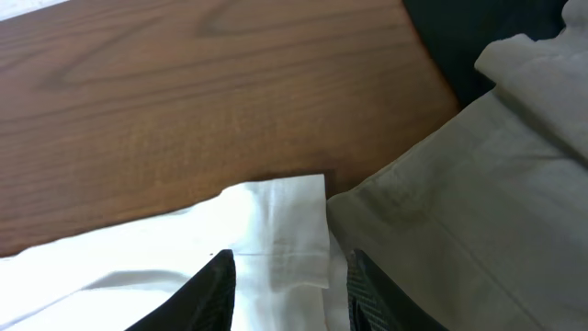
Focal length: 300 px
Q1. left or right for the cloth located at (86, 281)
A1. left

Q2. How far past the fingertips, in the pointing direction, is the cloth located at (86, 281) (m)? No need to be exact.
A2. 0.04

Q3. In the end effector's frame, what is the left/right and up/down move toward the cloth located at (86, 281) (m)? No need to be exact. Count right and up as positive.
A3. [-0.11, -0.05]

